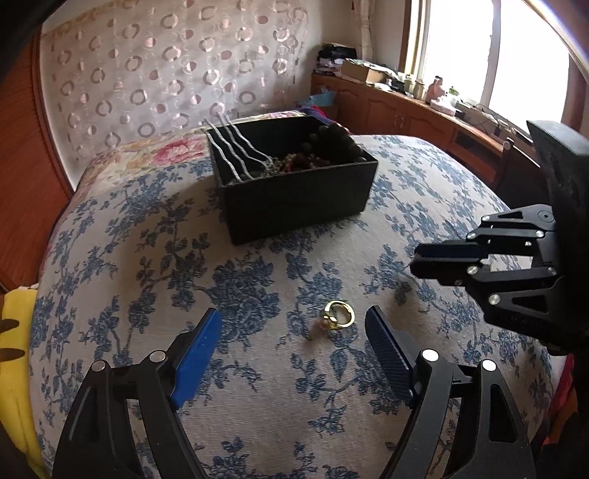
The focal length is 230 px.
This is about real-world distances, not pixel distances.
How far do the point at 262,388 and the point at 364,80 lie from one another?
6.232 ft

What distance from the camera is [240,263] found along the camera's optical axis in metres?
0.167

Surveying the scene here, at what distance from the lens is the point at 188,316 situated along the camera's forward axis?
0.136 meters

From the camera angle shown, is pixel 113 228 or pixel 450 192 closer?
pixel 113 228

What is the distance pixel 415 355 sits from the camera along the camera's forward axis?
0.236ft

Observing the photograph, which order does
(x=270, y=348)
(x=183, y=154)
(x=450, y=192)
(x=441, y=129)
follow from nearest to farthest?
(x=270, y=348), (x=450, y=192), (x=183, y=154), (x=441, y=129)

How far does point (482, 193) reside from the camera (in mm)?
272

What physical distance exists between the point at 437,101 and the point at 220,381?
1.635m

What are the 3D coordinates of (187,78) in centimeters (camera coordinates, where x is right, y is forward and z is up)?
(-87.6, 129.7, 141.0)

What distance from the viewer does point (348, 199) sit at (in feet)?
0.608

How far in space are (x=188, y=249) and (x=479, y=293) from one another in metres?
0.214

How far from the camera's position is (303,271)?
0.541 ft

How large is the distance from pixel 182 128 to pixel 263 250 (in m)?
2.020

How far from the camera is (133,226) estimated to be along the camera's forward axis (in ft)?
0.619

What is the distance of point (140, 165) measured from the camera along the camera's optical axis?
0.848 meters

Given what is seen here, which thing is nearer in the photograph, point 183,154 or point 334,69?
point 183,154

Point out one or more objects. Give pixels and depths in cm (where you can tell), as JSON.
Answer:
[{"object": "gold ring", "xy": [338, 317]}, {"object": "open black box", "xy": [294, 199], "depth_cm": 16.3}, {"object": "circle-patterned curtain", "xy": [166, 67]}, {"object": "wooden cabinet", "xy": [405, 110], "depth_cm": 113.9}, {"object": "yellow cloth", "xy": [18, 339]}, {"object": "blue-flowered bedspread", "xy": [258, 258], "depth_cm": 17.0}]

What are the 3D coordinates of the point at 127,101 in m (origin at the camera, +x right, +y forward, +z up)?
(-1.348, 1.152, 1.208)
